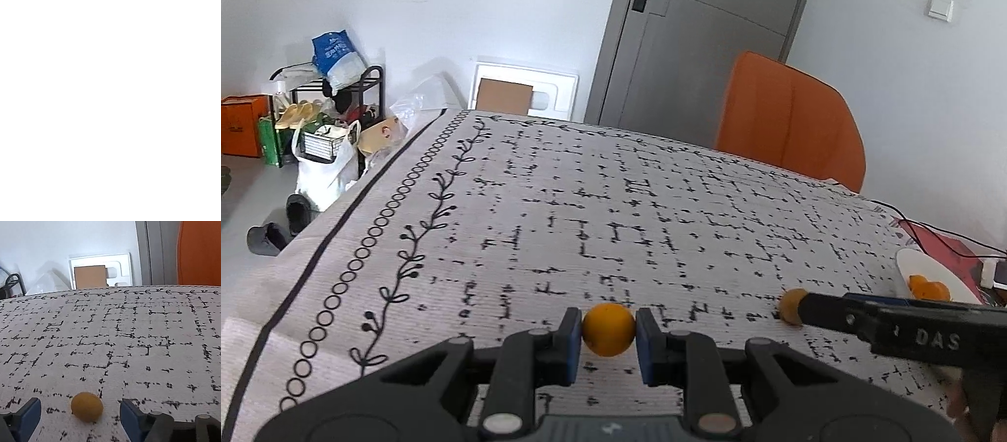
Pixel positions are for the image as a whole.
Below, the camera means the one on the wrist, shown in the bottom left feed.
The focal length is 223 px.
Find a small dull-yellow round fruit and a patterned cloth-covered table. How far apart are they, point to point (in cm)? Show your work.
Small dull-yellow round fruit: at (87, 406), depth ≈ 18.2 cm
Patterned cloth-covered table: at (133, 337), depth ≈ 27.6 cm
Difference across the image ≈ 8.8 cm
Depth difference = 27.6 − 18.2 = 9.4 cm
Straight-line distance = √(difference across the image² + depth difference²) = √(8.8² + 9.4²) = 12.9 cm
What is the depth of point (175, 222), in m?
1.239
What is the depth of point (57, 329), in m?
0.332
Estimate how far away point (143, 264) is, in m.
1.498
